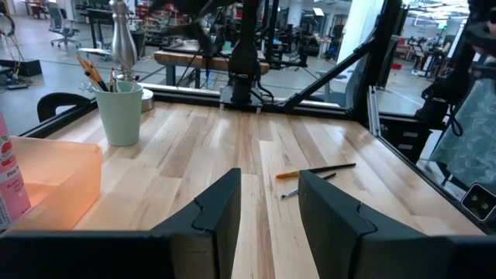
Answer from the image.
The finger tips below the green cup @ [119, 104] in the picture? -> Yes.
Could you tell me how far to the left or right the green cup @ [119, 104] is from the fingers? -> Left 23.7 cm.
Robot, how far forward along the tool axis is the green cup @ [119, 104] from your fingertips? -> 33.4 cm.
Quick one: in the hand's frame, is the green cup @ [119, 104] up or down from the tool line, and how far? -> Down 3.0 cm.
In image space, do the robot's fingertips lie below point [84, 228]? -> No.
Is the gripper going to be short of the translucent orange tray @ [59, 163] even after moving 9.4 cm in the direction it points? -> Yes.
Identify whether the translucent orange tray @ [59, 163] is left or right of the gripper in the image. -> Left.
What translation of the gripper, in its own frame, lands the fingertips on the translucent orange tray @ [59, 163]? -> Left 27.4 cm, down 8.9 cm, forward 21.5 cm.
